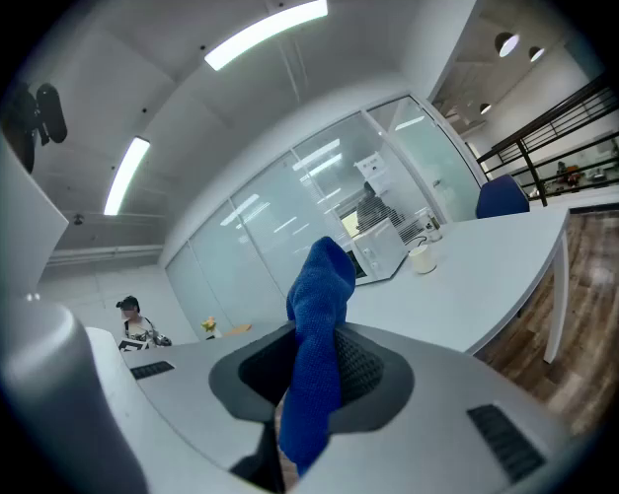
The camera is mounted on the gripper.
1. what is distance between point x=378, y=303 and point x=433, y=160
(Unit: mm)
~2065mm
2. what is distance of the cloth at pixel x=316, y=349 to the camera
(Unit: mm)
~76mm
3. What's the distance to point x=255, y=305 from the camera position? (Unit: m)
~1.91m
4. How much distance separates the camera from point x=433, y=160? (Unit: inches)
~55in
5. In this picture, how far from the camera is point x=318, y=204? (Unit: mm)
~1685mm
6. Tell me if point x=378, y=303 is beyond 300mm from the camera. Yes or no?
yes
